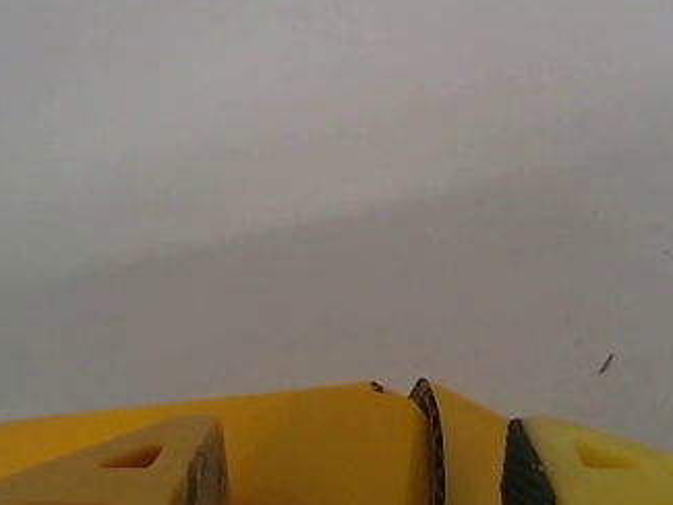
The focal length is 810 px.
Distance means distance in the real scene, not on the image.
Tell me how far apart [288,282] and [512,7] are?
106mm

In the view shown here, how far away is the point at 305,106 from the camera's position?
26.1 cm

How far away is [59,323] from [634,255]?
18.6 cm

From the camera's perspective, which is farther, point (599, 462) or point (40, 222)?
point (40, 222)

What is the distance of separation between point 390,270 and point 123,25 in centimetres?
16.9

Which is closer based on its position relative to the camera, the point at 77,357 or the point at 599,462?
the point at 599,462

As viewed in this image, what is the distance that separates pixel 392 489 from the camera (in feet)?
0.340

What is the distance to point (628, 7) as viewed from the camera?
21.8 cm

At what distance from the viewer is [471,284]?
21.3 centimetres

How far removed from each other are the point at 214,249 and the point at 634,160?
12.9cm

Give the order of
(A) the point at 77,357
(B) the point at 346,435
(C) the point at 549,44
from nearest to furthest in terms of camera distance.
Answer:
(B) the point at 346,435
(C) the point at 549,44
(A) the point at 77,357

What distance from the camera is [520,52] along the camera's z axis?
0.753 feet

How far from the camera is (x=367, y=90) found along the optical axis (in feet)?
0.825

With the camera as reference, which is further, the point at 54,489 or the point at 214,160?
the point at 214,160

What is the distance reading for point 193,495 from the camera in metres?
0.084

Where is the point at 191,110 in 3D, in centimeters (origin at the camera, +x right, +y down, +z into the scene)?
(-5.1, -5.0, 28.5)

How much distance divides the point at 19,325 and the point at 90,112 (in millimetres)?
84

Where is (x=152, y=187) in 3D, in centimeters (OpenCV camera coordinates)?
(-6.3, -2.3, 28.0)

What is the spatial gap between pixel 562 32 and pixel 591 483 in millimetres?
177

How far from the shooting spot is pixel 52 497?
76 mm

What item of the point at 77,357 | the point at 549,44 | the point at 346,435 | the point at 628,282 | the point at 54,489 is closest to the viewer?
the point at 54,489

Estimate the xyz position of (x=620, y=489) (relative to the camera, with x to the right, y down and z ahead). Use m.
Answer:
(0.026, 0.021, 0.075)

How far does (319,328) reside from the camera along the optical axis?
0.230 meters
